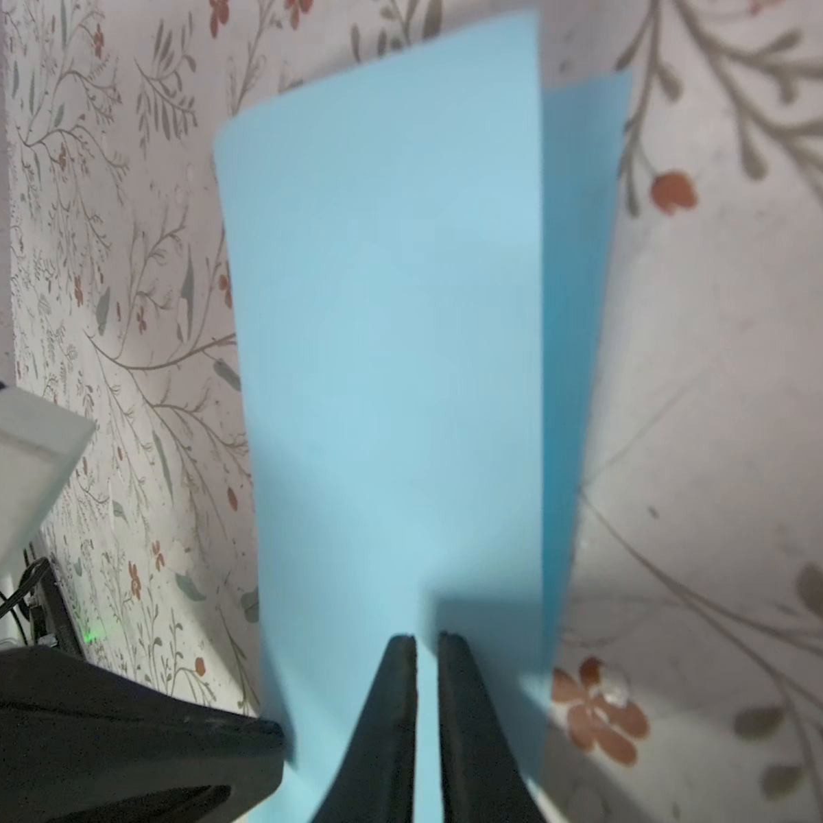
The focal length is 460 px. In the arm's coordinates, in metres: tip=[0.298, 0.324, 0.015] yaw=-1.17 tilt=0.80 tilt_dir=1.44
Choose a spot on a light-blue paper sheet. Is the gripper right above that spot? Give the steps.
Light-blue paper sheet: at (418, 186)
Spot straight below the gripper: (443, 650)
Error right in the image: about -0.002 m
Error up in the image: about 0.089 m
Image right, in the arm's axes = (cos(yaw), sin(yaw)) = (cos(-1.17), sin(-1.17)) = (0.390, -0.921)
Image up, in the arm's axes = (-sin(yaw), cos(yaw)) = (0.921, 0.390)
Move = error right * image right + error up * image up = -0.002 * (0.390, -0.921) + 0.089 * (0.921, 0.390) = (0.081, 0.037) m
Goal = tip + move = (0.298, 0.324) + (0.081, 0.037) = (0.379, 0.361) m
Distance to move = sqrt(0.081^2 + 0.037^2) = 0.089 m
Lined up (within 0.02 m)? 0.089 >= 0.02, so no
